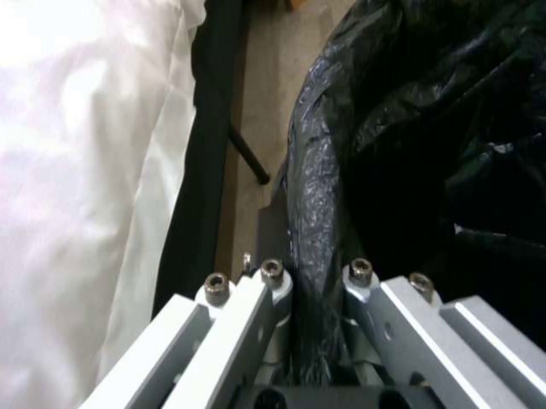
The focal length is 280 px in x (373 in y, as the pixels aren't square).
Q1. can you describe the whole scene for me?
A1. a metallic gripper with bolts on its fingers is closing around the edge of a shiny black plastic bag on the right. on the left there's a white, wrinkled fabric-like surface with a dark edge. between them you can see a strip of floor and a thin dark leg or rod.

Q2. Is the surface at 114,271 or the crinkly bag at 427,141 the nearer one?
A2. The crinkly bag at 427,141, by the look of it.

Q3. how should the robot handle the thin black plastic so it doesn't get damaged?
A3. grip lightly and pull slowly

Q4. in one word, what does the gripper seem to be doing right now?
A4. grasping

